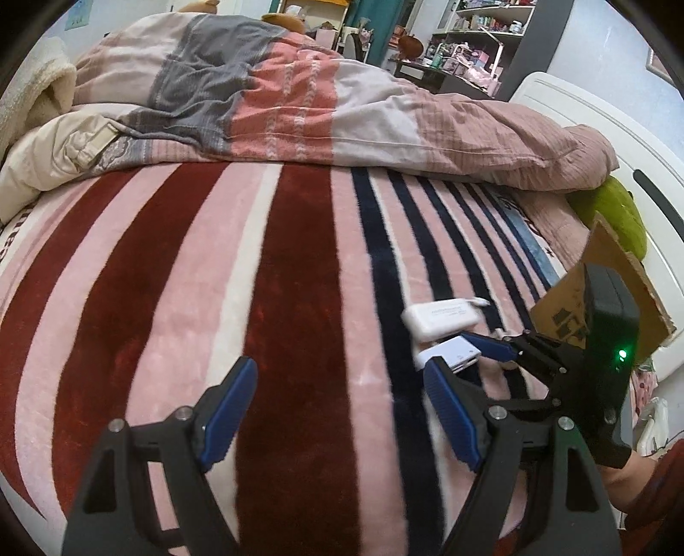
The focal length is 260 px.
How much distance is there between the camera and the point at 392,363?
0.647 ft

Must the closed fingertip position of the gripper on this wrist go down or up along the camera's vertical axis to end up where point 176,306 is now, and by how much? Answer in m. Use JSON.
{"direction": "up", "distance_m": 0.022}

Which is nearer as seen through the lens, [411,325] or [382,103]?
[411,325]

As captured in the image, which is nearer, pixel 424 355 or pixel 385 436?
pixel 385 436

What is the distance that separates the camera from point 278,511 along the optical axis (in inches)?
4.30

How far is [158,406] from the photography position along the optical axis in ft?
0.41

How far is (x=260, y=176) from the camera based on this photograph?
313 millimetres

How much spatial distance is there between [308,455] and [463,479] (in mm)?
123

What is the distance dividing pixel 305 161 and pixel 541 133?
0.52m

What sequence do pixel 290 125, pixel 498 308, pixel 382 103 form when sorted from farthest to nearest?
pixel 382 103
pixel 290 125
pixel 498 308

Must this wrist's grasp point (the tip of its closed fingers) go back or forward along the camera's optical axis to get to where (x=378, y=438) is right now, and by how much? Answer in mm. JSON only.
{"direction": "forward", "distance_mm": 25}

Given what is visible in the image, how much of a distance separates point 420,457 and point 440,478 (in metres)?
0.03

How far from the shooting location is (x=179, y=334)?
0.527 ft

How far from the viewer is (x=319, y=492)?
4.86 inches

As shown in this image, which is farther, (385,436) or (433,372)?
(385,436)

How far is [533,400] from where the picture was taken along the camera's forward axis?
124 mm

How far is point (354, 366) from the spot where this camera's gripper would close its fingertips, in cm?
6.1

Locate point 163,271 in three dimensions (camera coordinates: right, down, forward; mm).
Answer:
(-150, -15, 186)

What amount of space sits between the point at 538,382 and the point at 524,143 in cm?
48.8

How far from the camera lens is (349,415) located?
6.37 inches

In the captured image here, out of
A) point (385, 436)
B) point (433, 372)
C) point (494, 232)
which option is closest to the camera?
point (433, 372)

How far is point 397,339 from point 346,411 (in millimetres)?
78

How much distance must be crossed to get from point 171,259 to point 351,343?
0.560 feet

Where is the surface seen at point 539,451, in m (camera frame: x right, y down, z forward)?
(0.066, 0.054, 0.056)

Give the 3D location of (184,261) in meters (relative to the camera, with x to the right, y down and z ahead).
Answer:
(-0.136, -0.025, 0.198)

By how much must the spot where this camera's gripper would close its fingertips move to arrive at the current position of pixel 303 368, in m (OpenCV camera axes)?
(-0.026, 0.020, 0.044)

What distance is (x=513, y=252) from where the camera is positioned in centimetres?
38.6
